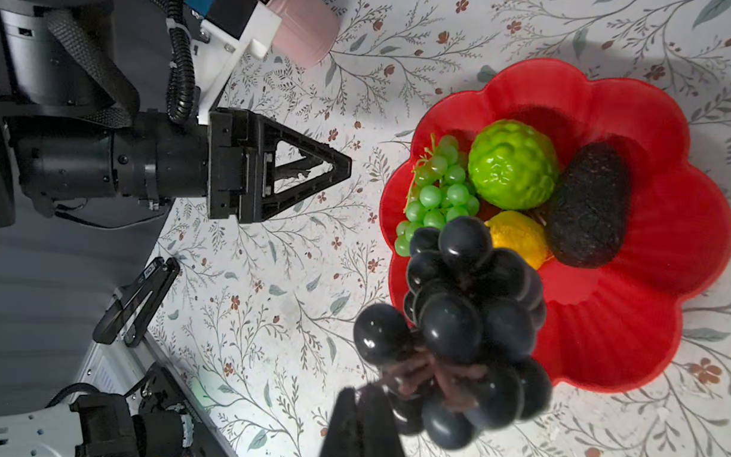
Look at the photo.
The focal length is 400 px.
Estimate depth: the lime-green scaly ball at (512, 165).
30.9 centimetres.
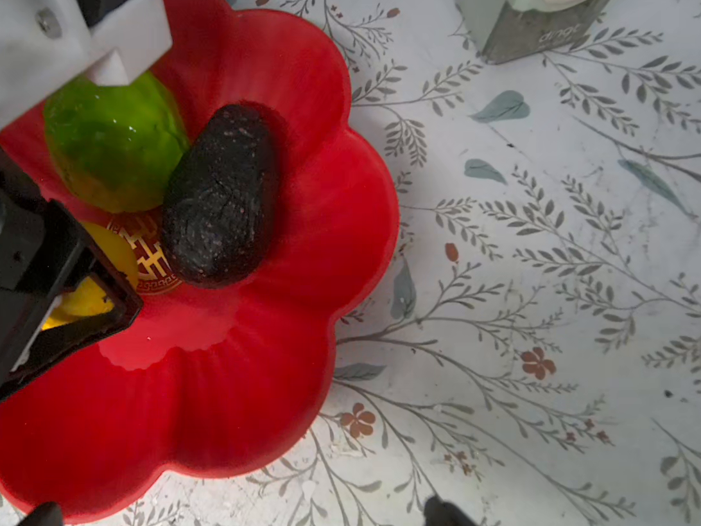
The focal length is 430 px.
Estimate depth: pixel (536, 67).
28.6 centimetres.
